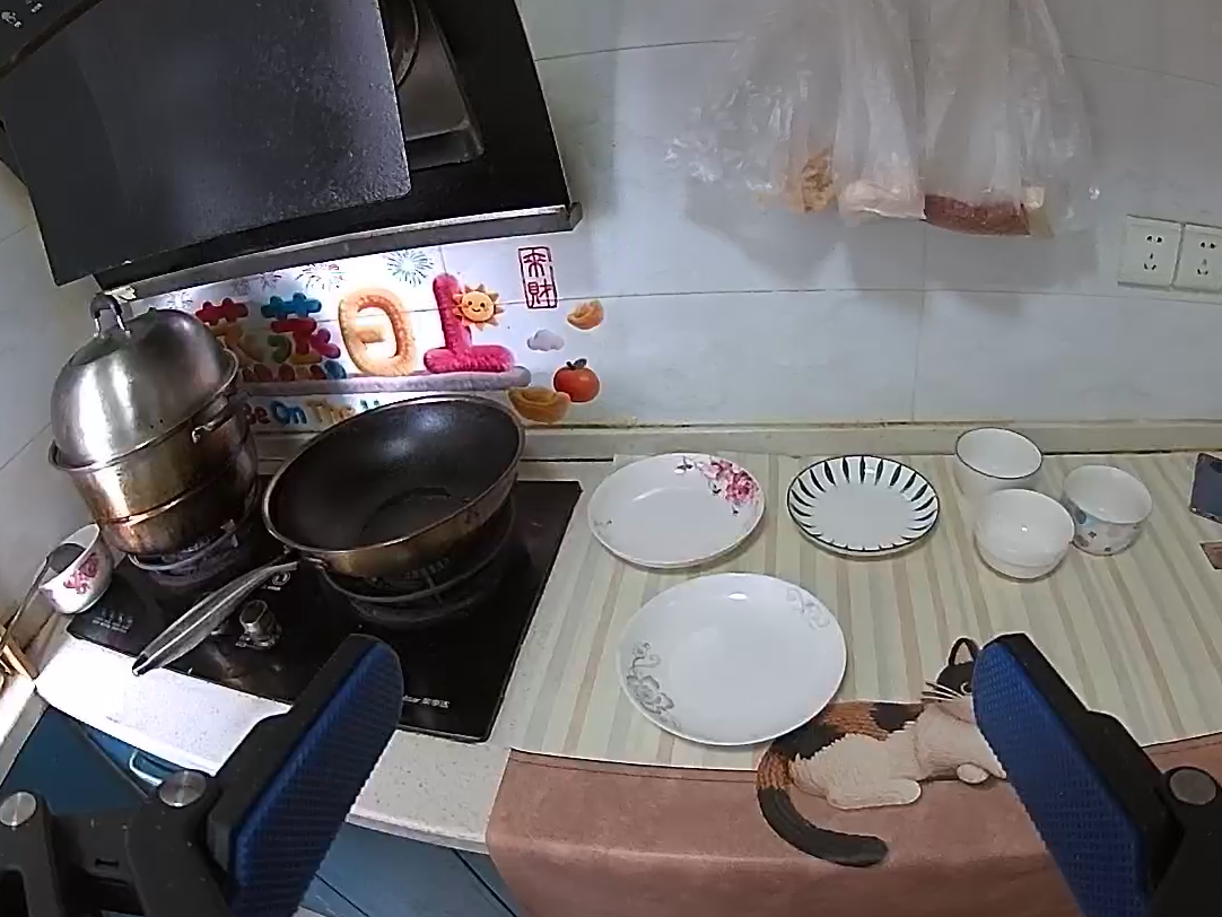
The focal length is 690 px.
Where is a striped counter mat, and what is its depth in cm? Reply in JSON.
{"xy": [1188, 628], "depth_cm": 57.8}
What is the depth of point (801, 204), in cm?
67.4
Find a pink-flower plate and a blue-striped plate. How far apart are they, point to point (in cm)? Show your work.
Pink-flower plate: pixel (674, 509), depth ≈ 83.8 cm
Blue-striped plate: pixel (861, 503), depth ≈ 81.5 cm
Difference across the image ≈ 22.5 cm
Depth difference = 83.8 - 81.5 = 2.3 cm
Total distance = √(difference across the image² + depth difference²) = √(22.5² + 2.3²) = 22.6 cm
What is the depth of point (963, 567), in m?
0.705
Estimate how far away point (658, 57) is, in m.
0.664
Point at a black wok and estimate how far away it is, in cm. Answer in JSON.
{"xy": [396, 497], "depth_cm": 77.9}
